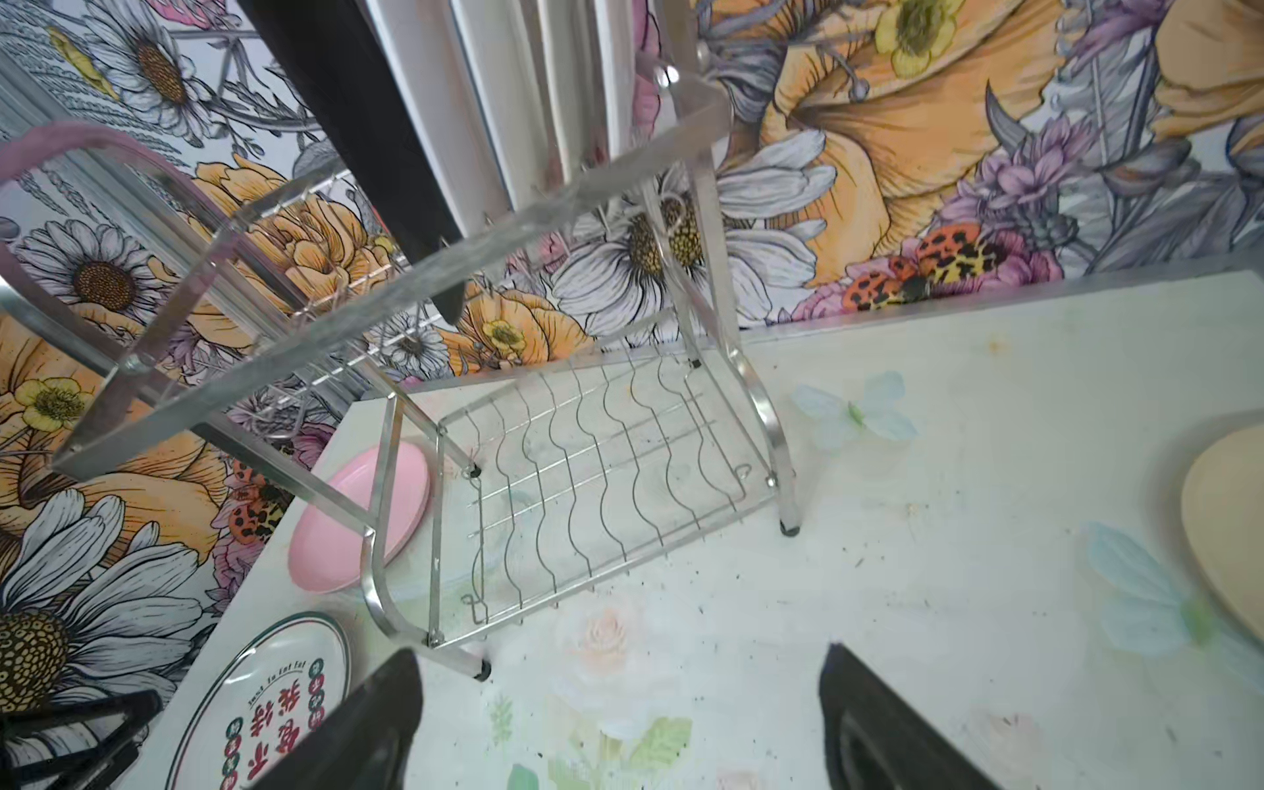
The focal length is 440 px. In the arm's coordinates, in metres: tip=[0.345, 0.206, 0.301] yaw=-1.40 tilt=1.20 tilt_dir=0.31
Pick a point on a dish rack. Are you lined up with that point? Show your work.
Dish rack: at (638, 432)
Where the gripper would land if lowered vertically: (756, 772)
Gap right in the image ≈ -0.073 m
Gap up in the image ≈ 0.299 m
Image right, in the arm's axes = (cos(yaw), sin(yaw)) = (cos(-1.40), sin(-1.40)) = (0.170, -0.985)
Image up, in the arm's axes = (-sin(yaw), cos(yaw)) = (0.985, 0.170)
Move = gap right * image right + gap up * image up = -0.073 * (0.170, -0.985) + 0.299 * (0.985, 0.170) = (0.282, 0.123) m
New position = tip + move = (0.345, 0.206) + (0.282, 0.123) = (0.627, 0.329) m
Distance to move = sqrt(0.282^2 + 0.123^2) = 0.308 m
Lined up (within 0.02 m)? 0.308 >= 0.02, so no
